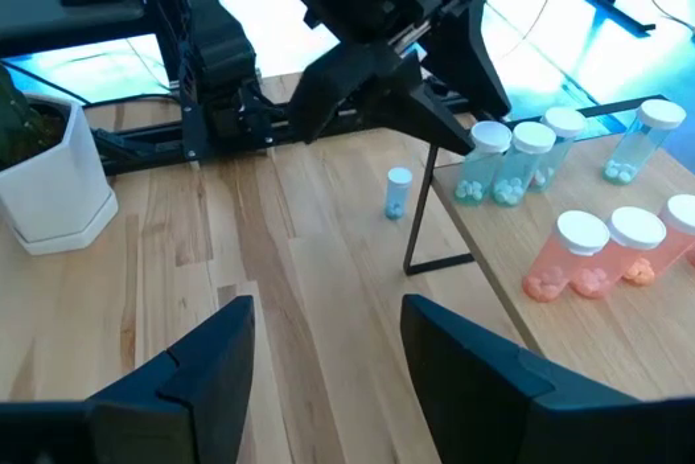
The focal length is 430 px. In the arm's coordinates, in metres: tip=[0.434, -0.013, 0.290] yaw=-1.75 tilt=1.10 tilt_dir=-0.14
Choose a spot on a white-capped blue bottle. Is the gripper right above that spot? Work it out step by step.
White-capped blue bottle: pixel (662, 114)
Going straight down, the gripper lands: below the picture
Error right in the picture: about 0.240 m
Error up in the picture: about 0.203 m
Picture right, in the arm's axes = (cos(yaw), sin(yaw)) = (cos(-1.75), sin(-1.75)) = (-0.178, -0.984)
Picture up, in the arm's axes = (-sin(yaw), cos(yaw)) = (0.984, -0.178)
Move = error right * picture right + error up * picture up = 0.240 * (-0.178, -0.984) + 0.203 * (0.984, -0.178) = (0.157, -0.272) m
Goal = tip + move = (0.434, -0.013) + (0.157, -0.272) = (0.591, -0.285) m
Length of the move = sqrt(0.157^2 + (-0.272)^2) = 0.314 m
Lined up (within 0.02 m)? 0.314 >= 0.02, so no
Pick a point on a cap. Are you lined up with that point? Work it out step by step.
Cap: pixel (636, 226)
Going straight down, the gripper lands: below the picture
Error right in the picture: about 0.173 m
Error up in the picture: about 0.102 m
Picture right, in the arm's axes = (cos(yaw), sin(yaw)) = (cos(-1.75), sin(-1.75)) = (-0.178, -0.984)
Picture up, in the arm's axes = (-sin(yaw), cos(yaw)) = (0.984, -0.178)
Move = error right * picture right + error up * picture up = 0.173 * (-0.178, -0.984) + 0.102 * (0.984, -0.178) = (0.070, -0.188) m
Goal = tip + move = (0.434, -0.013) + (0.070, -0.188) = (0.504, -0.201) m
Length of the move = sqrt(0.070^2 + (-0.188)^2) = 0.201 m
Lined up (within 0.02 m)? 0.201 >= 0.02, so no
